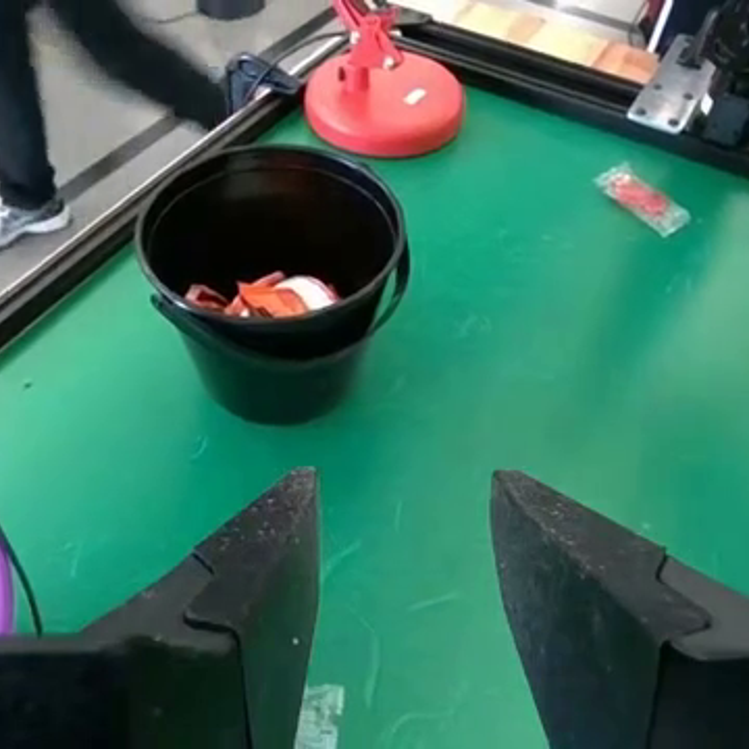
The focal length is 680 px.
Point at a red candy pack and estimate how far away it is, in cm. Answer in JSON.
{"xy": [648, 204], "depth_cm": 57.1}
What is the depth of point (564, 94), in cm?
66.2
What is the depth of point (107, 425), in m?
0.423
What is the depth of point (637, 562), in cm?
7.3
